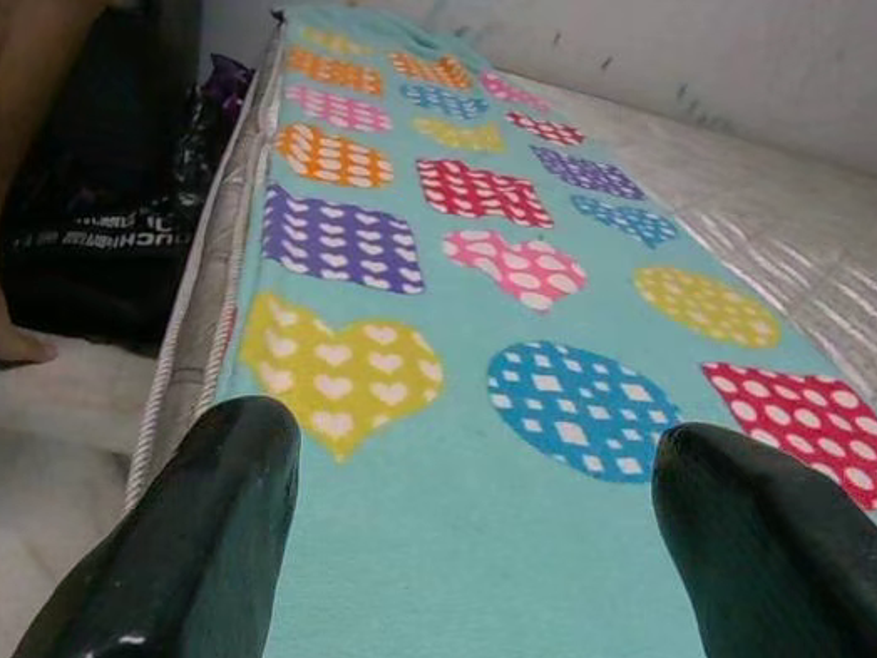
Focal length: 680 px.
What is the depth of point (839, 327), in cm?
67.1
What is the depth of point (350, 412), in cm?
34.6
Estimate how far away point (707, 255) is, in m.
0.722
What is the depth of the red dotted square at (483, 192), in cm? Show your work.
Actual span ≈ 12.8 cm
Edge pixels: (421, 181), (541, 203)
Span in the image = √((541 - 421)² + (203 - 181)²) = 122 px
Distance from the camera = focal length · actual span / span in the image = 680 · 12.8 / 122 = 71.3 cm
